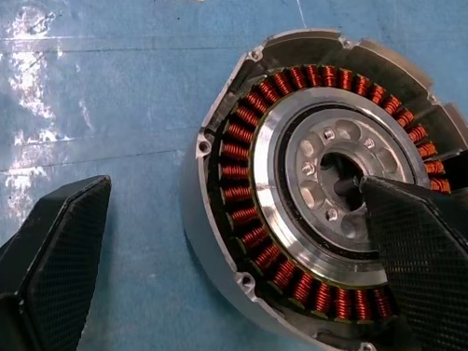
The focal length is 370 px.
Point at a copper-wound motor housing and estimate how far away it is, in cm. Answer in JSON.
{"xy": [319, 111], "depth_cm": 10.9}
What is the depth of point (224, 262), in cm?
9.0
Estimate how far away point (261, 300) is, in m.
0.090
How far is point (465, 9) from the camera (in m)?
0.206
